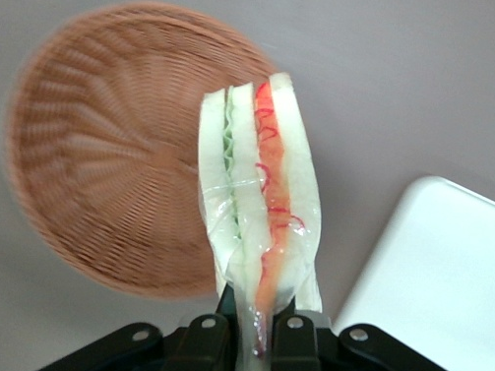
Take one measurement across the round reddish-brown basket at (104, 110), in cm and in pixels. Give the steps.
Actual size ≈ 28.2 cm
Edge pixels: (90, 276), (165, 4)
Size in the image = sqrt((165 - 90)^2 + (276 - 4)^2) = 282 px
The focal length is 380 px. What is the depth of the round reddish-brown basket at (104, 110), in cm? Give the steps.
Depth = focal length * actual size / size in the image = 380 * 28.2 / 282 = 38.0 cm
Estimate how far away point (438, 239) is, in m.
0.45
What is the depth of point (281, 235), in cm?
13.3
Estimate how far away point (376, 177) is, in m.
0.44
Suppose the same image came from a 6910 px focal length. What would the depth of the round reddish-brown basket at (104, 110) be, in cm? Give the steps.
Depth = focal length * actual size / size in the image = 6910 * 28.2 / 282 = 691.0 cm
